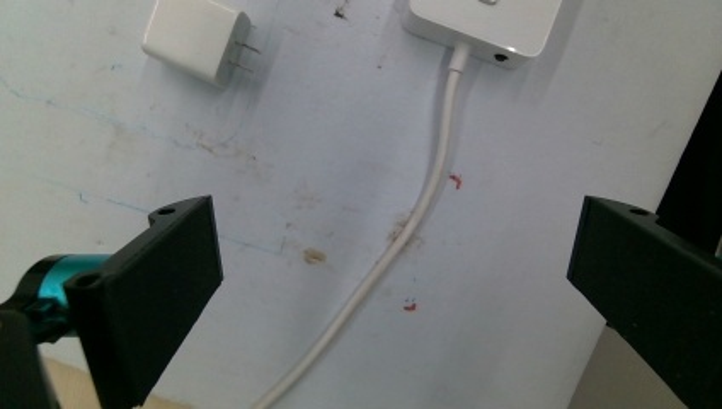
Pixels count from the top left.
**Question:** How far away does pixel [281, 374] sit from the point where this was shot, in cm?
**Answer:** 27.8 cm

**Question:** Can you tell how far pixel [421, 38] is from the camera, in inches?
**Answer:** 9.7 in

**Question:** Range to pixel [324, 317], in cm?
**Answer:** 27.2 cm

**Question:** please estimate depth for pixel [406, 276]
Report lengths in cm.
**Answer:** 26.9 cm

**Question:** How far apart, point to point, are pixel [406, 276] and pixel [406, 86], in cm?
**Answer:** 13.4 cm

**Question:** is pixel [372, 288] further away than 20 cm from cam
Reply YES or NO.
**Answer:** YES

